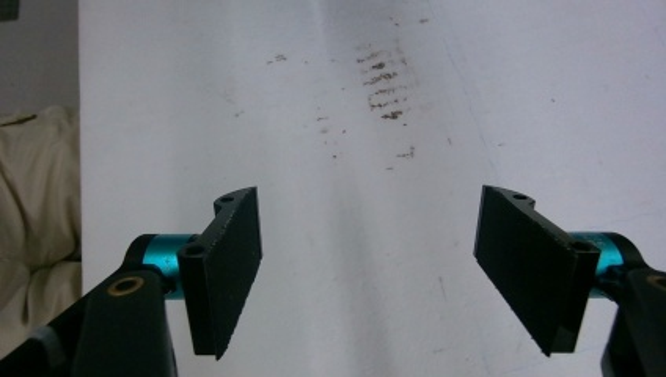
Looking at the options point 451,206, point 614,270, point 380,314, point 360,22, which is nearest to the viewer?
point 614,270

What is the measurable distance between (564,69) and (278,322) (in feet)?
0.97

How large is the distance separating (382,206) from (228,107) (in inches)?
5.57

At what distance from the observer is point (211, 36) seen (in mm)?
286

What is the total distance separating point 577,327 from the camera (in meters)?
0.07

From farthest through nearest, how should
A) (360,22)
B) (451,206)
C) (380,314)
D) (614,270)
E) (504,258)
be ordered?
(360,22), (451,206), (380,314), (504,258), (614,270)

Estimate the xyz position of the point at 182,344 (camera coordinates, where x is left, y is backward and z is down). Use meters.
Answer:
(0.096, -0.218, 0.101)

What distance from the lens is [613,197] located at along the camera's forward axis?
0.807ft

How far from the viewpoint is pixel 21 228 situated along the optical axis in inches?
14.35

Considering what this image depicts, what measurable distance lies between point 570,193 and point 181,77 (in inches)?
12.25

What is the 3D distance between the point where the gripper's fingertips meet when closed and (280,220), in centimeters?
13.8

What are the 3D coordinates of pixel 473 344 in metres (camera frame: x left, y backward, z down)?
(-0.091, -0.220, 0.102)

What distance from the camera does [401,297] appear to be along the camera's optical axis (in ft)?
0.75

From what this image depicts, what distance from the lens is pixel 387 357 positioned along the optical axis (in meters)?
0.22

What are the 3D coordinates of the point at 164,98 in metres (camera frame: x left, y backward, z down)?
(0.133, -0.269, -0.071)

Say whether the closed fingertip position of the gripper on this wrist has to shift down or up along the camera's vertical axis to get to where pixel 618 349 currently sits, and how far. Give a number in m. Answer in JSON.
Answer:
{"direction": "down", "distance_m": 0.025}

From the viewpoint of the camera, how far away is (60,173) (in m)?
0.37

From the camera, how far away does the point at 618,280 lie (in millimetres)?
72

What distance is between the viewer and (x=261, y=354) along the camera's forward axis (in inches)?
8.57

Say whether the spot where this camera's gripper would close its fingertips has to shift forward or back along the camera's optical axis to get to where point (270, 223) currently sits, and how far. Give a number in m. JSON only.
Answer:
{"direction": "forward", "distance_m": 0.128}

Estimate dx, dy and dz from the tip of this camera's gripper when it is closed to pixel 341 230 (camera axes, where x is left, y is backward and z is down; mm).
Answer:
(2, -127, 23)

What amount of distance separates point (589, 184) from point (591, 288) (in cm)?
21.9

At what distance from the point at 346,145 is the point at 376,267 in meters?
0.09

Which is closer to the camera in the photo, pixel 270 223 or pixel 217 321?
pixel 217 321

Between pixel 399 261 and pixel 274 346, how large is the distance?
9.9 cm

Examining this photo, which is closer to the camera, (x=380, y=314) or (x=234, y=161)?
(x=380, y=314)

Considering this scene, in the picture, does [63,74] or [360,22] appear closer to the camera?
[360,22]
